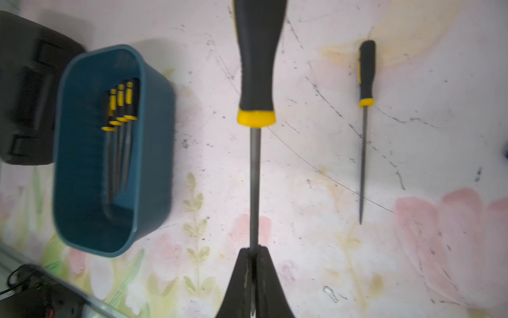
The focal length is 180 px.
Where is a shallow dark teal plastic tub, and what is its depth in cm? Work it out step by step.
Pixel: (99, 230)
Edges: (54, 148), (172, 153)
Size in pixels = √((172 − 54)² + (153 − 148)²) = 118 px
Real size ≈ 16.9 cm
Depth = focal length × real size / size in pixels = 180 × 16.9 / 118 = 25.8 cm
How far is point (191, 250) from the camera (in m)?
0.253
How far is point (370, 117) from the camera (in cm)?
19.2
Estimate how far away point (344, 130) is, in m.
0.200
